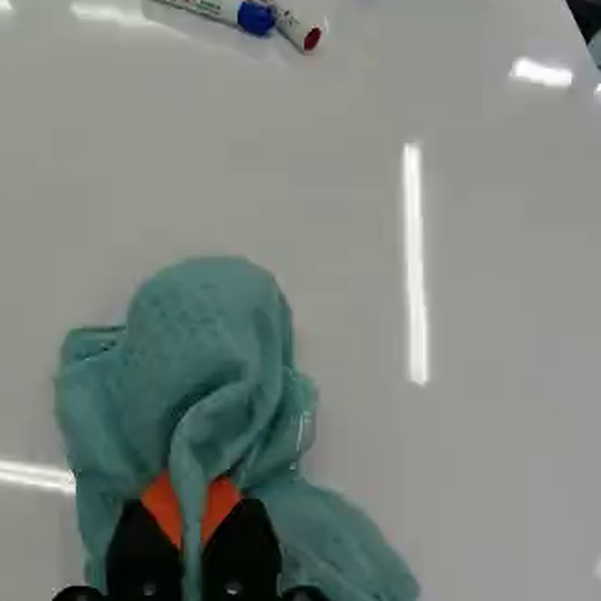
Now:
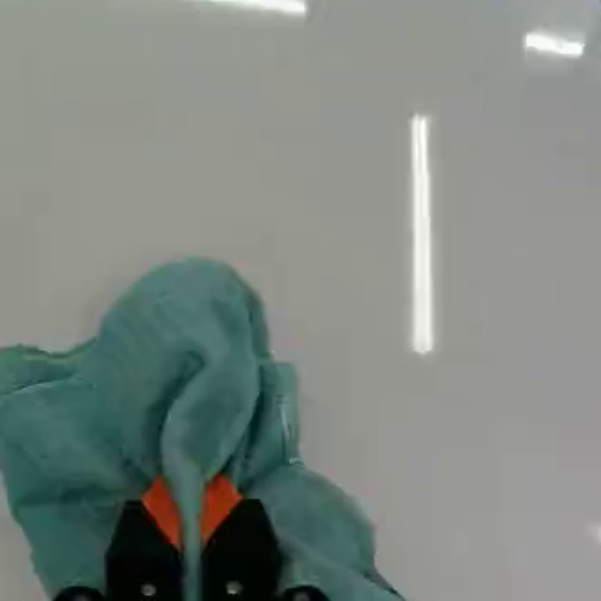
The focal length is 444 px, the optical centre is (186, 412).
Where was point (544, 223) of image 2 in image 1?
[561, 379]
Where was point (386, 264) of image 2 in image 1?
[386, 438]
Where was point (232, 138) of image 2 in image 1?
hidden
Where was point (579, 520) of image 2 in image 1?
out of view
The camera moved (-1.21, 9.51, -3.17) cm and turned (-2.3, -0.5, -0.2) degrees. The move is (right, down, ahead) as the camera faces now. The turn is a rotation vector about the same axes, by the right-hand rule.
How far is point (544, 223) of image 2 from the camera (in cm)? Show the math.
Same point in image 1: (561, 379)
Lens distortion: small
With the camera's turn undone = (561, 379) rotated by (2.3, 0.5, 0.2) degrees = (569, 362)
Disparity in y = 362 - 223 = 139 px
Pixels from centre = 362 - 412 = -50 px
Depth = (focal length * move down - pixels from centre * move ahead) / disparity = (444 * 9.51 - (-50) * (-3.17)) / 139 = (4222.44 - 158.5) / 139 = 4063.94 / 139 = 29.2 cm
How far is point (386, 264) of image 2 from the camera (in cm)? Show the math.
Same point in image 1: (386, 438)
Lens distortion: small
With the camera's turn undone = (386, 438) rotated by (2.3, 0.5, 0.2) degrees = (390, 421)
Disparity in y = 421 - 264 = 157 px
Pixels from centre = 421 - 412 = 9 px
Depth = (focal length * move down - pixels from centre * move ahead) / disparity = (444 * 9.51 - 9 * (-3.17)) / 157 = (4222.44 - (-28.53)) / 157 = 4250.97 / 157 = 27.1 cm
